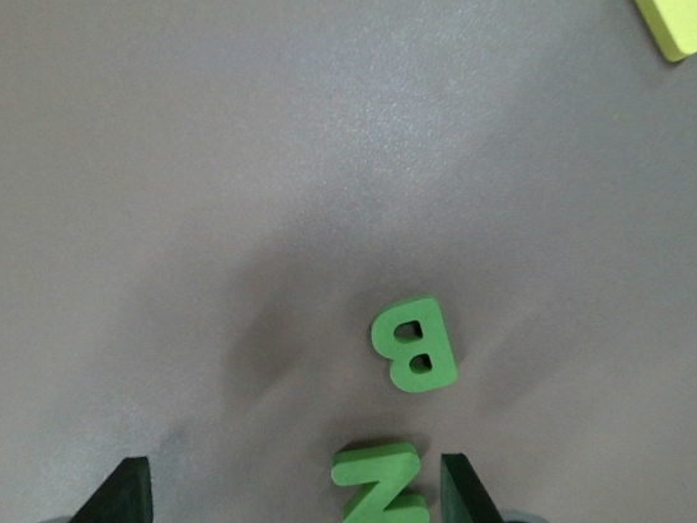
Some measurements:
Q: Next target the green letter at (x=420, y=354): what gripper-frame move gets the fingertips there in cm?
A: The three-part move needed to put the fingertips on the green letter at (x=420, y=354) is 4.3 centimeters to the right, 3.4 centimeters up and 1.2 centimeters forward.
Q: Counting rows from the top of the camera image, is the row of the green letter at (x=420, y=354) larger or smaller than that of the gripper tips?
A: The row number is smaller for the green letter at (x=420, y=354).
